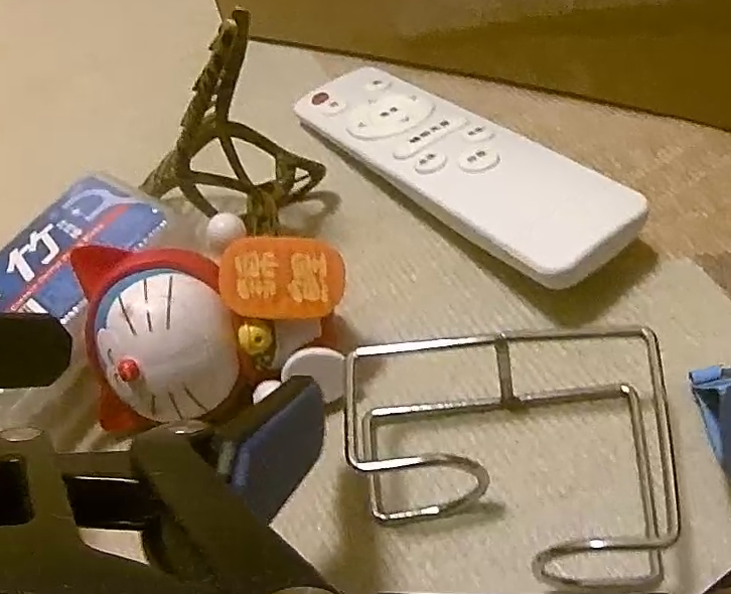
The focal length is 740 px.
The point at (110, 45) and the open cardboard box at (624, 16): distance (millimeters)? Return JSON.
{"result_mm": 280}
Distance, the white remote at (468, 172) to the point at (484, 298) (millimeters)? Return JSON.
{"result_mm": 38}
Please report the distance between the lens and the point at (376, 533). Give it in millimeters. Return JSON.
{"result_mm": 171}
